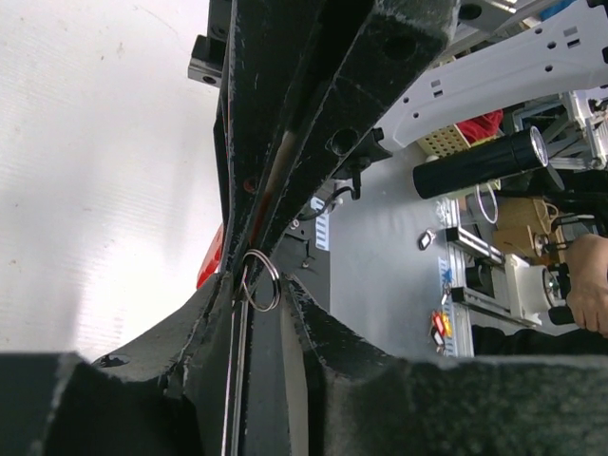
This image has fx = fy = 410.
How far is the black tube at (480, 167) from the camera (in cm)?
71.8
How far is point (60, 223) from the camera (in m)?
0.337
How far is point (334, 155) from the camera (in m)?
0.126
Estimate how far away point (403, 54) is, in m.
0.096
